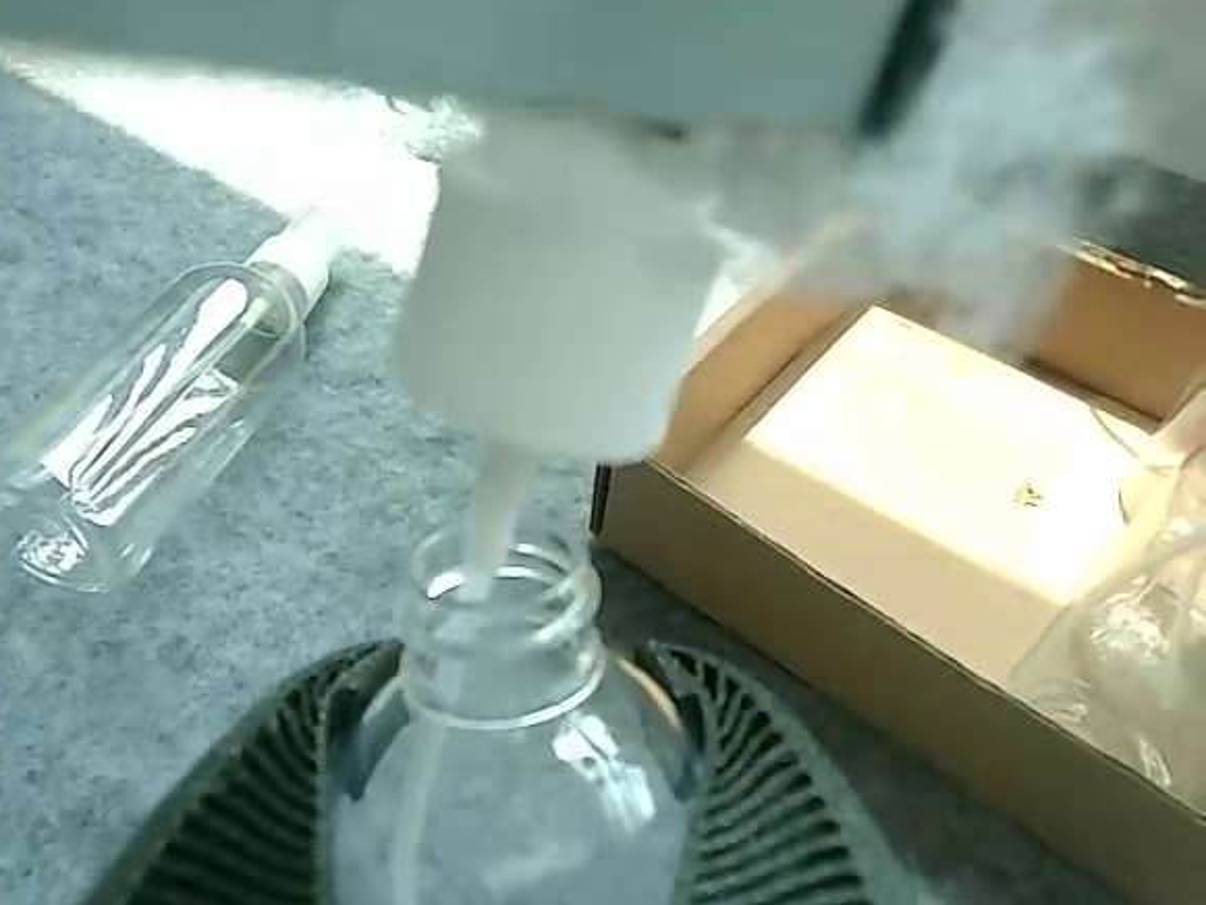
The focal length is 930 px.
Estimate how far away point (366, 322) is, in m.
0.29
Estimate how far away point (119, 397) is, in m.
0.22
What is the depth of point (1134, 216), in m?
0.36
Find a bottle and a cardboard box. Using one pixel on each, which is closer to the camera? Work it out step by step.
Bottle: pixel (148, 426), depth ~ 22.4 cm
Cardboard box: pixel (881, 499), depth ~ 25.6 cm
Comparison: 22.4 < 25.6
Closer: bottle
